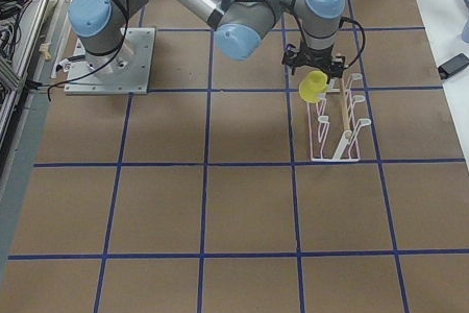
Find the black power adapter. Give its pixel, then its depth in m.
(458, 62), 1.296 m
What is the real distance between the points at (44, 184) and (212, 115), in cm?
49.0
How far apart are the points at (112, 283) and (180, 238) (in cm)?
18.6
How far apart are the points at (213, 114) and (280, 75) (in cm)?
24.9
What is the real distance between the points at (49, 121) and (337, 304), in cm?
92.4
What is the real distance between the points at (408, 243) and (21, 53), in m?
2.06
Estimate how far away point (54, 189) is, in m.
1.03
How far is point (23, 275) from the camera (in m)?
0.93
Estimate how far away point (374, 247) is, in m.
0.95
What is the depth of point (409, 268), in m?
0.93
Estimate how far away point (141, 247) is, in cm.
95.4
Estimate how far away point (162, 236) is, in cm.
97.1
